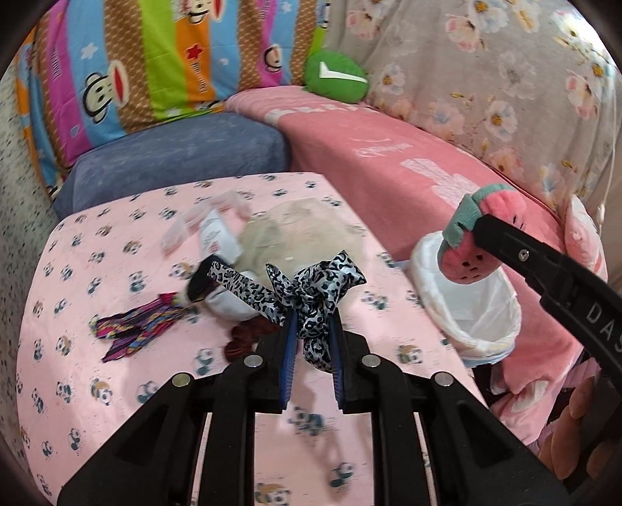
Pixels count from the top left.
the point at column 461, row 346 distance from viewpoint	274 mm.
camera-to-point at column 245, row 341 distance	233 mm.
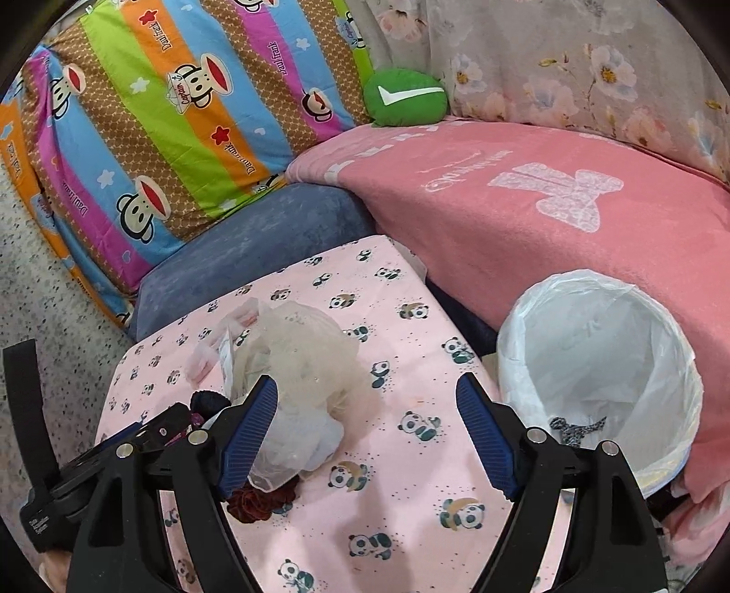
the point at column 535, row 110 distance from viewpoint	672 mm.
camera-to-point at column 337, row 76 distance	860 mm.
